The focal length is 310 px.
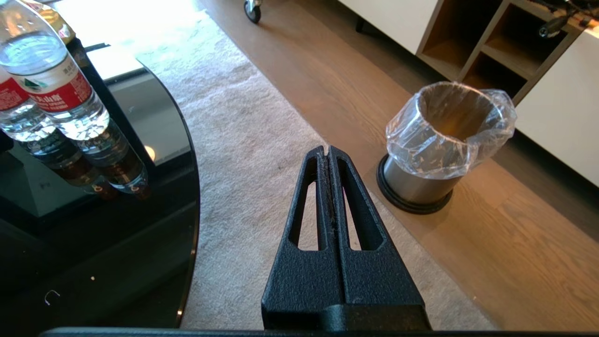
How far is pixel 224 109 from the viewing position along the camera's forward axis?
3.552 ft

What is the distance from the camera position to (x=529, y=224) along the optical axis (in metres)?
0.89

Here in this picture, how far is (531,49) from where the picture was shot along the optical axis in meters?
0.88

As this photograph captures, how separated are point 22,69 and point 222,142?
0.68 metres

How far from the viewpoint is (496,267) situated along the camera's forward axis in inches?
32.04

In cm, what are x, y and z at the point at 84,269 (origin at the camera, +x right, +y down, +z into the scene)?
(-23.4, 10.3, 32.8)

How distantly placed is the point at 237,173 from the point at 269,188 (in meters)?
0.11

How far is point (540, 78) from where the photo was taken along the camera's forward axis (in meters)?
0.82

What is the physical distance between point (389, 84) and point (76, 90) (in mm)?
1085

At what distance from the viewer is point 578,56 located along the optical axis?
726 mm

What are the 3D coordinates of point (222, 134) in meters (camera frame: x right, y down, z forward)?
(-0.258, -0.133, 1.017)

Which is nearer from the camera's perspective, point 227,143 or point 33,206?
point 33,206

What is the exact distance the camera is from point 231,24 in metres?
1.38

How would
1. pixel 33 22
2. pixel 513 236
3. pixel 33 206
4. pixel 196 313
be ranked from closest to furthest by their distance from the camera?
pixel 33 22, pixel 33 206, pixel 196 313, pixel 513 236

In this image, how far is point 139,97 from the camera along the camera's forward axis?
1.546ft

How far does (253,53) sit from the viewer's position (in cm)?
127.5

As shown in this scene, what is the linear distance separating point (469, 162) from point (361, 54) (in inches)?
33.97

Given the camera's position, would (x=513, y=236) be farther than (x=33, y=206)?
Yes

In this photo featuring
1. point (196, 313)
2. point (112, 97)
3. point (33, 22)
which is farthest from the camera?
point (196, 313)

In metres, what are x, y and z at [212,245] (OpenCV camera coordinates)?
(-0.232, 0.189, 0.806)

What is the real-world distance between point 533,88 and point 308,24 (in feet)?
3.15

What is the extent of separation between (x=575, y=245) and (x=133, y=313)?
3.608 ft

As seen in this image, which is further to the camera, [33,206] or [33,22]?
[33,206]
